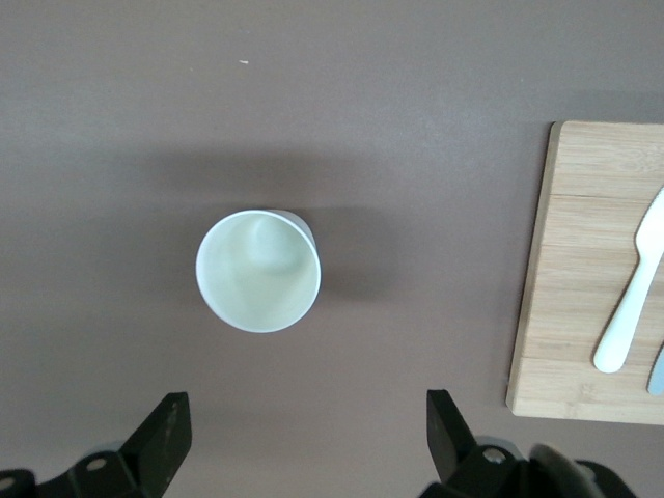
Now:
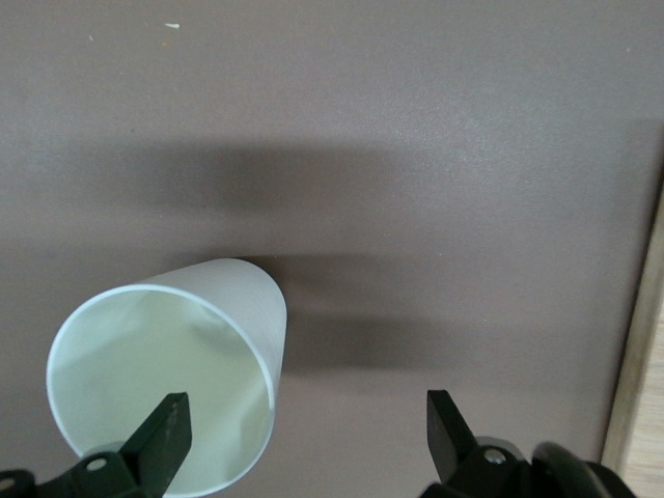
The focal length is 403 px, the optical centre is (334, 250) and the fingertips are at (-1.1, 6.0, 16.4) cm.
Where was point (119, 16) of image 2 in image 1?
[210, 55]
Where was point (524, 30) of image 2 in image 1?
[460, 67]
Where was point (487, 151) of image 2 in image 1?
[439, 141]
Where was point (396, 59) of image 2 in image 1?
[383, 83]
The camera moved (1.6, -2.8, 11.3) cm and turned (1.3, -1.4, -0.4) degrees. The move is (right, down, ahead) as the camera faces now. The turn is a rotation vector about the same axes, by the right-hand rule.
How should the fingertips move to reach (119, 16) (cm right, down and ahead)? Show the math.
Same point in image 1: (210, 55)
Lens distortion: small
Corrected for the turn = (210, 55) rotated by (-1.3, 1.4, 0.4) degrees = (223, 67)
Shift in x = 223 - 119 = 104 px
Pixels from centre = 223 - 334 = -111 px
Depth = (focal length · move right - pixels from centre · move ahead) / shift = (403 · 1.6 - (-111) · 11.3) / 104 = (644.8 - (-1254.3)) / 104 = 1899.1 / 104 = 18.3 cm
Right of the camera ≈ -9.9 cm
Down from the camera ≈ -10.8 cm
Offset = (right, down, depth) - fingertips = (-9.9, -10.8, 18.3) - (-1.1, 6.0, 16.4) = (-8.8, -16.8, 1.9) cm
Would the fingertips close on that exact spot? no
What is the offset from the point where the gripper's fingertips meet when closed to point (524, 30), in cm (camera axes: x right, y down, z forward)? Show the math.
Same point in image 1: (460, 67)
Lens distortion: small
Corrected for the turn = (460, 67) rotated by (-1.3, 1.4, 0.4) degrees = (471, 77)
Shift in x = 471 - 524 = -53 px
Pixels from centre = 471 - 334 = 137 px
Depth = (focal length · move right - pixels from centre · move ahead) / shift = (403 · 1.6 - 137 · 11.3) / (-53) = (644.8 - 1548.1) / (-53) = -903.3 / (-53) = 17.0 cm
Right of the camera ≈ 8.2 cm
Down from the camera ≈ -9.4 cm
Offset = (right, down, depth) - fingertips = (8.2, -9.4, 17.0) - (-1.1, 6.0, 16.4) = (9.3, -15.4, 0.6) cm
Would the fingertips close on that exact spot? no
